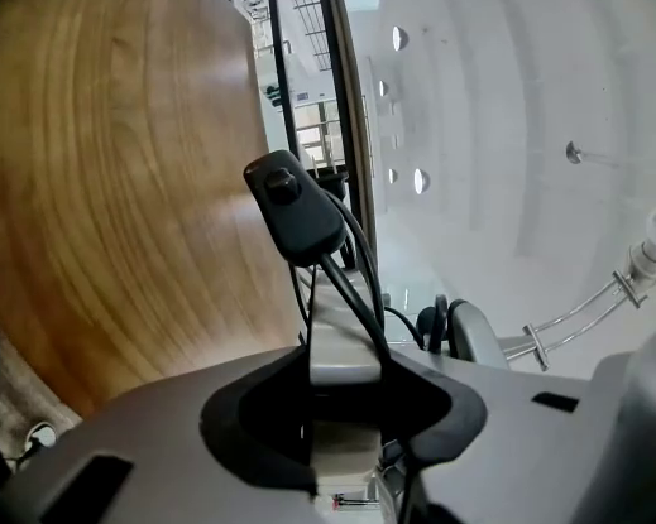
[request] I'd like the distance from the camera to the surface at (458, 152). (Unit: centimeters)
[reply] 324.5 centimeters.
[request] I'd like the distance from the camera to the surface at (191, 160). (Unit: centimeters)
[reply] 23.5 centimeters.
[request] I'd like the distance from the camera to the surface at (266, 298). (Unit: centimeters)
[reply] 46.2 centimeters.
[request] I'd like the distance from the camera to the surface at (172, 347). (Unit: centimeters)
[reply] 18.9 centimeters.
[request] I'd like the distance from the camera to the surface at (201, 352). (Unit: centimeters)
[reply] 23.4 centimeters.
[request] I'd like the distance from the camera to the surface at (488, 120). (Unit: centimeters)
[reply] 220.3 centimeters.
